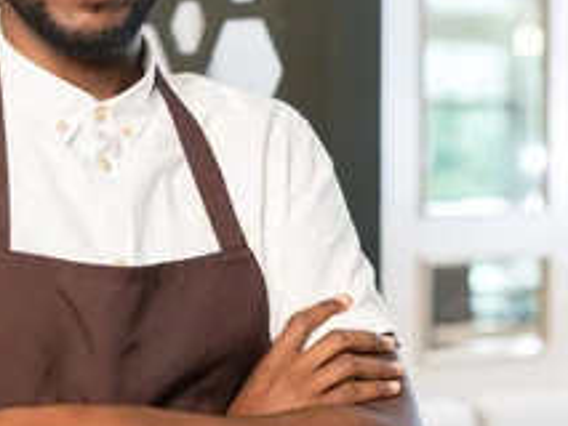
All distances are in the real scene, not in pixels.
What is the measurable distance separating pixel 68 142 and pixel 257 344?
26 centimetres

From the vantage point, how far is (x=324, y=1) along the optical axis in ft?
9.67

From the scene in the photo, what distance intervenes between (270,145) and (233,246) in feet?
0.36

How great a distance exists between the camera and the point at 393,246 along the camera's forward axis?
21.2ft

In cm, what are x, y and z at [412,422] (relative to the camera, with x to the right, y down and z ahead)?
(12, 19, 202)

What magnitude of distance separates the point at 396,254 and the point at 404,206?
142mm

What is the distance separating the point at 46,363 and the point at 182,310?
135 millimetres

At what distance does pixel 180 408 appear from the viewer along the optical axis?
200cm

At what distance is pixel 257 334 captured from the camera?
2035mm

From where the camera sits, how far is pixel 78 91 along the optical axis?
198cm

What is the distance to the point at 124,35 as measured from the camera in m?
1.94

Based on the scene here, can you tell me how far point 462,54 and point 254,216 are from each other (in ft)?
15.7

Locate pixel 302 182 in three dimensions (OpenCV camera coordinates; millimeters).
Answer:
(17, -29, 2067)

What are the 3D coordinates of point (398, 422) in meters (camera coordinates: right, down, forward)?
(0.10, 0.19, 2.00)

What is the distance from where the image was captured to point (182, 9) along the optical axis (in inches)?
256

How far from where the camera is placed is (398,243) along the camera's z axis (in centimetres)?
650

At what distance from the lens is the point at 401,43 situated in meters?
6.43

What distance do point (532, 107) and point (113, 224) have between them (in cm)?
512
